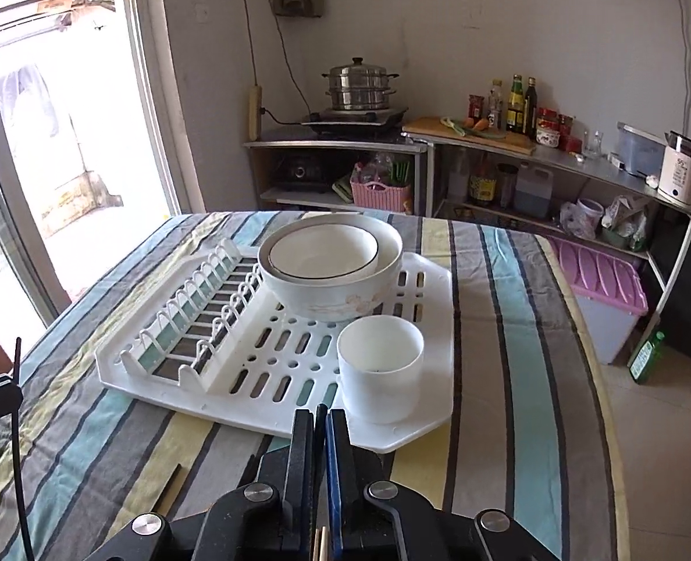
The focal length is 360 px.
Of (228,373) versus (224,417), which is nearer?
(224,417)

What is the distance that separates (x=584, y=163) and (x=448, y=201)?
62.5cm

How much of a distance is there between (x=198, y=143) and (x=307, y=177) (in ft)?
1.600

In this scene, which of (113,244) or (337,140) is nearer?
(337,140)

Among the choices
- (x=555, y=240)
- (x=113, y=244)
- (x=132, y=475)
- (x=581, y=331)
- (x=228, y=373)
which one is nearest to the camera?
(x=132, y=475)

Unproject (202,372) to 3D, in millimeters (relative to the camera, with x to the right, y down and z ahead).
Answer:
(-137, 86, 315)

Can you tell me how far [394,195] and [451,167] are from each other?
347 millimetres

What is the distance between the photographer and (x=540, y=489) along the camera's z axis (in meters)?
0.221

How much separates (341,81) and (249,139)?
0.446m

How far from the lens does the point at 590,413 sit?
10.76 inches

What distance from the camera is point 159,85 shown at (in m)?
1.012

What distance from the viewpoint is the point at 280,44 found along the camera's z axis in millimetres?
1373

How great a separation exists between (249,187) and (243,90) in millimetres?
428

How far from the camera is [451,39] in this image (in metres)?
1.239

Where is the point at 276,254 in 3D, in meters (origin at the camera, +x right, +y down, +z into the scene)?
(-0.075, -0.029, 0.389)

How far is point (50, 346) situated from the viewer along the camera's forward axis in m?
0.383

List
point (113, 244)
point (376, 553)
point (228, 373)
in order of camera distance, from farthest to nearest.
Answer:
point (113, 244), point (228, 373), point (376, 553)

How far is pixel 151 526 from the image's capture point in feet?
0.178

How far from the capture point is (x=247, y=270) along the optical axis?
19.35 inches

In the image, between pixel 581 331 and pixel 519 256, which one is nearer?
pixel 581 331

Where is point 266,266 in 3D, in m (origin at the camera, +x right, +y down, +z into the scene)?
(-0.080, -0.015, 0.360)

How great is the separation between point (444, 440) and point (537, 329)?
19.2 cm

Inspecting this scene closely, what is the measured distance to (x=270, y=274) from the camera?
1.127 feet
